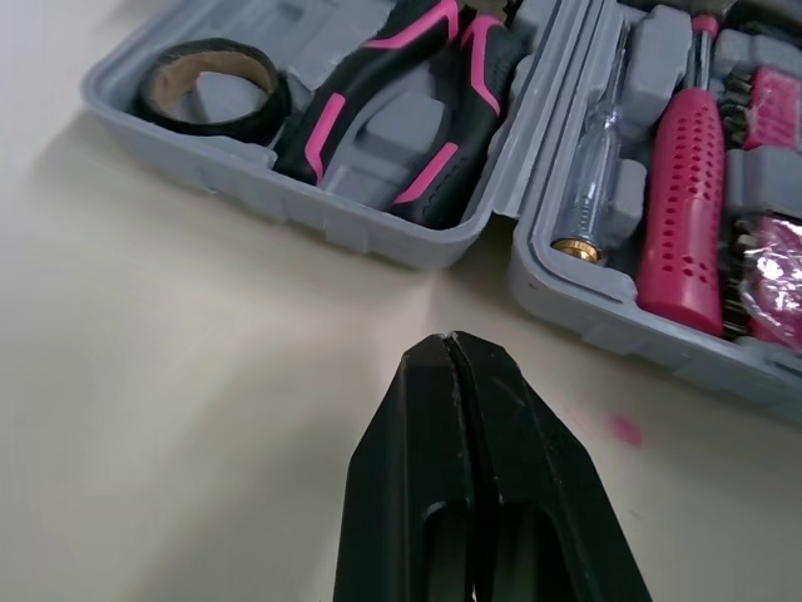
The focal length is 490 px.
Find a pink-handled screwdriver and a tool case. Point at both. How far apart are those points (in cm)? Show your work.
Pink-handled screwdriver: pixel (686, 206), depth ≈ 13.6 cm
Tool case: pixel (312, 213), depth ≈ 12.7 cm
Difference across the image ≈ 10.2 cm
Depth difference = 13.6 - 12.7 = 0.9 cm
Straight-line distance = √(difference across the image² + depth difference²) = √(10.2² + 0.9²) = 10.2 cm
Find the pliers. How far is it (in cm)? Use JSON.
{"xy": [365, 94], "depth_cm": 14.7}
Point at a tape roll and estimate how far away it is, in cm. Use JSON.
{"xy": [206, 126], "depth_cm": 13.1}
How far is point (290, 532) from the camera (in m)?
0.10
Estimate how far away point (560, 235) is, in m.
0.13
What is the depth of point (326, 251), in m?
0.14
